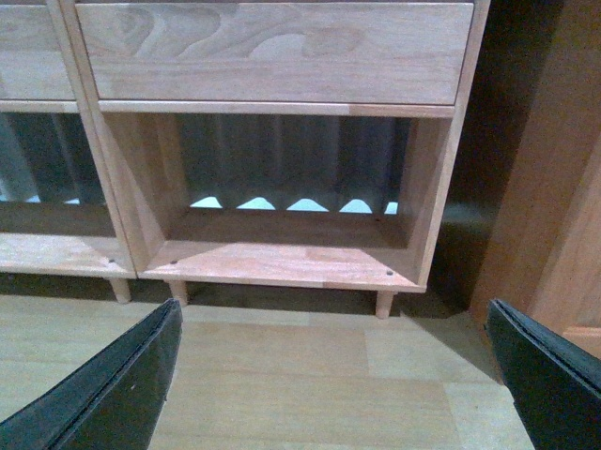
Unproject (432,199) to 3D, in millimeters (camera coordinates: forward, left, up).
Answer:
(676, -239, 54)

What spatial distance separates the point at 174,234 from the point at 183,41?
472mm

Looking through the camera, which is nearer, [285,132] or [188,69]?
[188,69]

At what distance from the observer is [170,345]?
9.3 centimetres

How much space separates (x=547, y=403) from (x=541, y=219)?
0.596 metres

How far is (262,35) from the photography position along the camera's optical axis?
509 millimetres

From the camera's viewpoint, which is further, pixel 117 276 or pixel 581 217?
pixel 117 276

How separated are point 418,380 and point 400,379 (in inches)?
1.31

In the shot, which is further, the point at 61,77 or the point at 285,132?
the point at 285,132

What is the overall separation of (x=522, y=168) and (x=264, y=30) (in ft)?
1.495

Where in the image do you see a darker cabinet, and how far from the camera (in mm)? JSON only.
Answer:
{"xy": [563, 187], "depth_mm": 531}

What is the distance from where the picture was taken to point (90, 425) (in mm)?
64

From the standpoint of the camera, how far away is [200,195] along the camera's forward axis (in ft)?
3.266

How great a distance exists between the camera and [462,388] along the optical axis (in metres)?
0.678

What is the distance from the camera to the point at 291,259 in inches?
32.90

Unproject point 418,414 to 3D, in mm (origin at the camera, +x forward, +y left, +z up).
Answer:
(638, -203, -320)

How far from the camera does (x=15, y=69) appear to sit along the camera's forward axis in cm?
56.9

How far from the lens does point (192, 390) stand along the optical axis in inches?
26.68
